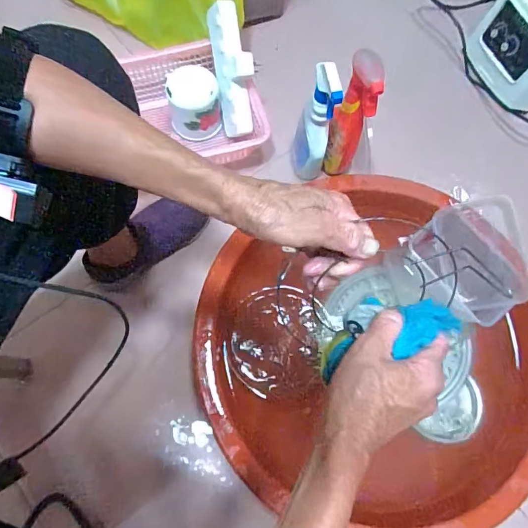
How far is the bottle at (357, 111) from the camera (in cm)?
67.5
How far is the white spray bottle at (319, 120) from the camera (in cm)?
70.4
